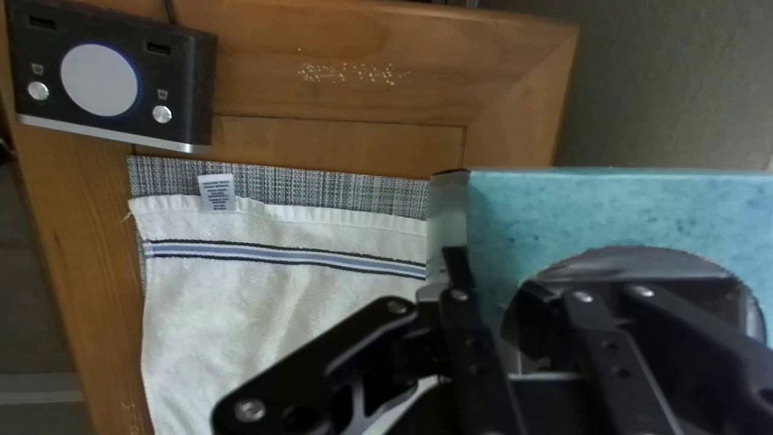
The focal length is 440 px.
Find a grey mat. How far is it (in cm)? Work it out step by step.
Pixel: (314, 187)
Endpoints: (274, 204), (277, 167)
Size in pixels = sqrt((277 - 274)^2 + (204 - 167)^2) = 37 px
Actual size: about 3.1 cm
Depth = focal length * actual size / size in pixels = 440 * 3.1 / 37 = 36.9 cm
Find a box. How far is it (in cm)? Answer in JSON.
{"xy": [627, 211], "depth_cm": 14.0}
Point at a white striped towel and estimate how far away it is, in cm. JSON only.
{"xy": [266, 302], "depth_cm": 39.2}
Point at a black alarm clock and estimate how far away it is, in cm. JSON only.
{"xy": [109, 78], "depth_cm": 24.6}
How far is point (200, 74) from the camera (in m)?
0.268
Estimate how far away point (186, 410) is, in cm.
43.3
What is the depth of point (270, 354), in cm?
41.3
